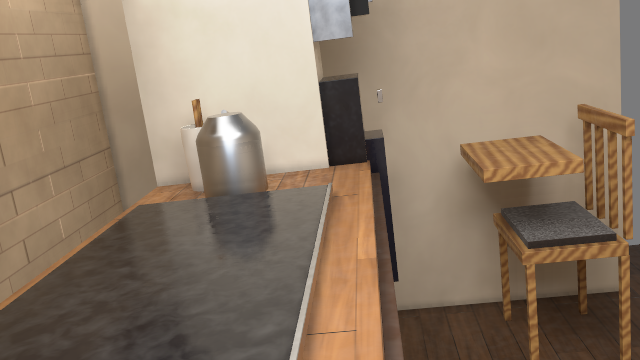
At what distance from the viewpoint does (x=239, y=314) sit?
100.9 centimetres

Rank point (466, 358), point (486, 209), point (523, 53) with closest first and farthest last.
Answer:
point (466, 358), point (523, 53), point (486, 209)

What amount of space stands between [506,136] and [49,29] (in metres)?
2.047

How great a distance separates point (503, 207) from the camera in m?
2.879

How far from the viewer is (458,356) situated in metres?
2.548

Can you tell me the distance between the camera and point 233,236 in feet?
4.727

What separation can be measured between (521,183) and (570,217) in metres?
0.423

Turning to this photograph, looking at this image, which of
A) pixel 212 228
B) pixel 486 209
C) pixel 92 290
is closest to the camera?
pixel 92 290

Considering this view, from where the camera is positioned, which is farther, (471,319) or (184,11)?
(471,319)

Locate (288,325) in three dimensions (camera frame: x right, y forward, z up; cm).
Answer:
(-4.9, 94.6, -22.8)

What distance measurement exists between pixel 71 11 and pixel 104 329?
2090mm

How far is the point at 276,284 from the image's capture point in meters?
1.116

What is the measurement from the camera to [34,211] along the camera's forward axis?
7.337ft

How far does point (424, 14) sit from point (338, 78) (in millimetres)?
732

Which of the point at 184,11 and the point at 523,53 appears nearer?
the point at 184,11

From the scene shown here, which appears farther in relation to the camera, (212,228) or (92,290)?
(212,228)

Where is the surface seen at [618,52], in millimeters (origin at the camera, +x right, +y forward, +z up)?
(1326, 2682, 566)

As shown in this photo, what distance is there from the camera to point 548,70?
271.9 centimetres

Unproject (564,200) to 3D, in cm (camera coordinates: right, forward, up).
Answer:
(115.5, 285.2, -9.7)

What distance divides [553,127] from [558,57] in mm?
316

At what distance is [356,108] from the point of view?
2168mm

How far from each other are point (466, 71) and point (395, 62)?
0.324m

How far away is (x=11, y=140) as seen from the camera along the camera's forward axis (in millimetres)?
2142
